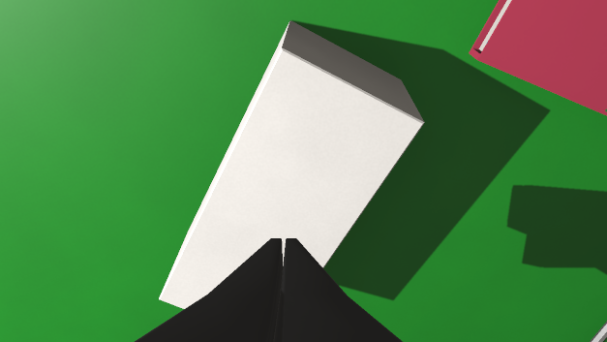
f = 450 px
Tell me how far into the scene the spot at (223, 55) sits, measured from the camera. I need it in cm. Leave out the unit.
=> 15.4
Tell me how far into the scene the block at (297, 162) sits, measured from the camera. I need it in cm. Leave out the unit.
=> 12.7
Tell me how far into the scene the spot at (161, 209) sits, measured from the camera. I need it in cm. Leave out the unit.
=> 18.4
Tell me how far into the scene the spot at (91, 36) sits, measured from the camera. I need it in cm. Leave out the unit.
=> 15.3
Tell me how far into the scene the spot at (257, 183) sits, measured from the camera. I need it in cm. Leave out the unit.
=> 13.1
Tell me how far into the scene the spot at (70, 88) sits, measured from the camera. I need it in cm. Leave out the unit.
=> 16.1
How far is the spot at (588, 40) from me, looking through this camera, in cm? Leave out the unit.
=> 13.9
